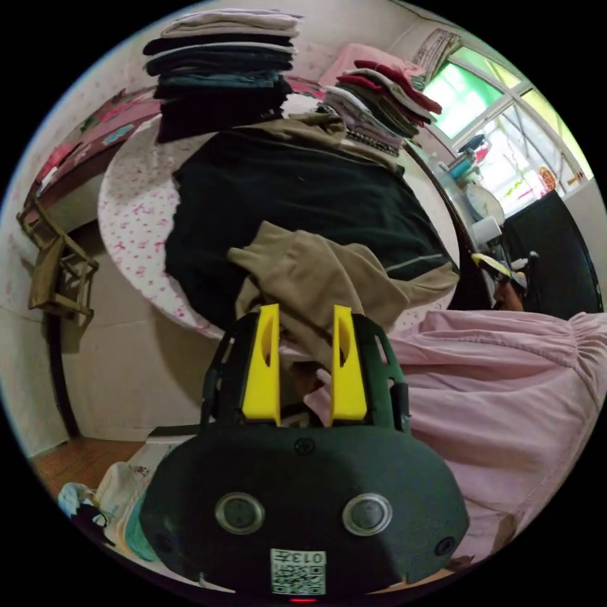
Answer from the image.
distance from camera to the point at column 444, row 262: 0.473 meters
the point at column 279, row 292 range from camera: 0.222 meters
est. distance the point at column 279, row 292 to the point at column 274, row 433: 0.185 meters
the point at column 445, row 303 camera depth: 0.435 meters
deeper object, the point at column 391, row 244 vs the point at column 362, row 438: The point at column 391, row 244
